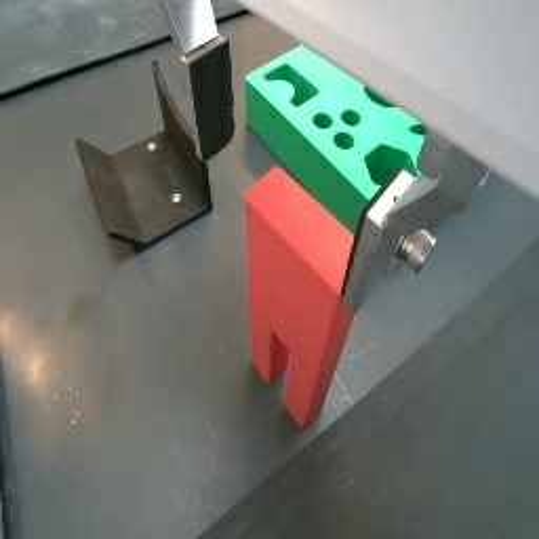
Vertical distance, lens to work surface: 26.7 centimetres
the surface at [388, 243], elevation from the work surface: 18.3 centimetres
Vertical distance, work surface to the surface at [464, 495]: 8.5 centimetres
